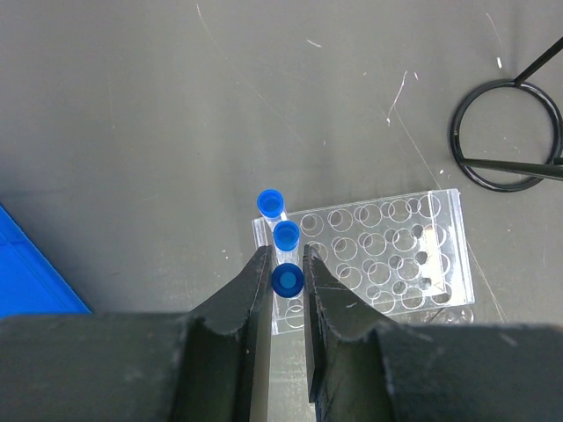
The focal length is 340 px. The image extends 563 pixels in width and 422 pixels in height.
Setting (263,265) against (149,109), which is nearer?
(263,265)

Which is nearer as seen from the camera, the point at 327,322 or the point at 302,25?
the point at 327,322

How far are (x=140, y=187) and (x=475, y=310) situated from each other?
0.264m

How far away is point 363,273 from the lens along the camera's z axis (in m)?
0.248

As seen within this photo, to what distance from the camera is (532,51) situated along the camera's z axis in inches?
9.83

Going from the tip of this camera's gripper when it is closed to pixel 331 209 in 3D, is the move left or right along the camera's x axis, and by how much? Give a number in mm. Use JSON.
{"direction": "right", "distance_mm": 32}

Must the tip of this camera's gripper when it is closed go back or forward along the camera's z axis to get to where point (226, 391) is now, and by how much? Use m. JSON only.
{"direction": "back", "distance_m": 0.093}

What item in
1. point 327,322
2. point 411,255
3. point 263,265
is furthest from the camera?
point 411,255

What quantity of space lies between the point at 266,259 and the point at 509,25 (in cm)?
26.1

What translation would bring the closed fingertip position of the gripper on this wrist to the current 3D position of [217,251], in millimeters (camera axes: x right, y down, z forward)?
(-51, 11, 104)

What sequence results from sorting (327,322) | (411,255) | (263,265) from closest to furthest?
(327,322) < (263,265) < (411,255)

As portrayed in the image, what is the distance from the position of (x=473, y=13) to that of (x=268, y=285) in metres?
0.261

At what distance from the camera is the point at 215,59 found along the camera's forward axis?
0.821ft

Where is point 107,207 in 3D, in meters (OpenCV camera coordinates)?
(-0.132, -0.003, 0.252)

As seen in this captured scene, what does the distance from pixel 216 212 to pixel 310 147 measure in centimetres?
8.4

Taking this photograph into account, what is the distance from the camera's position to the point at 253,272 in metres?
0.111

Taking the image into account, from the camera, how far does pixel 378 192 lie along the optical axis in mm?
252

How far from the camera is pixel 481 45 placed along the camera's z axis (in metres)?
0.250

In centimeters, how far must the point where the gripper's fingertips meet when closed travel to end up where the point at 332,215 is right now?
10.5

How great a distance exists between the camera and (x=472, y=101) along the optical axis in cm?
25.0

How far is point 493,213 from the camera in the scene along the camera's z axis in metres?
0.252

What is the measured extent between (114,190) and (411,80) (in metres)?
0.232

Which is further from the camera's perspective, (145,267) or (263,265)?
(145,267)

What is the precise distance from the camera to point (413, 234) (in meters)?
0.244

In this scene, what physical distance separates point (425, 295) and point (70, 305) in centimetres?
25.2

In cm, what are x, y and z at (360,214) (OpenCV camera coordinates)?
(5.3, 0.2, 24.8)

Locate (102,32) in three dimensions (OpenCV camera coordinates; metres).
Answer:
(-0.135, -0.132, 0.250)
